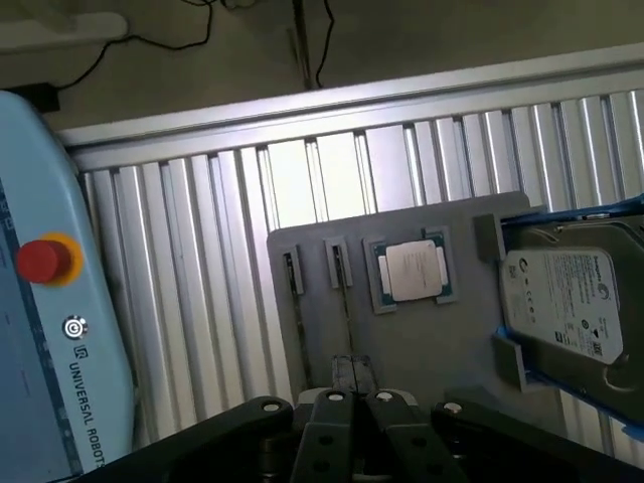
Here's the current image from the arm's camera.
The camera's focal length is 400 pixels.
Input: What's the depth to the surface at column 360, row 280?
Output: 30.8 centimetres
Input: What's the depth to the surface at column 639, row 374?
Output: 18.0 centimetres
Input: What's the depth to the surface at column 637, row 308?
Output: 17.5 centimetres
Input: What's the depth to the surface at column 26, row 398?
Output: 28.2 centimetres
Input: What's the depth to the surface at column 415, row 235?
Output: 30.9 centimetres
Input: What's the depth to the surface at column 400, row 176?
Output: 31.7 centimetres
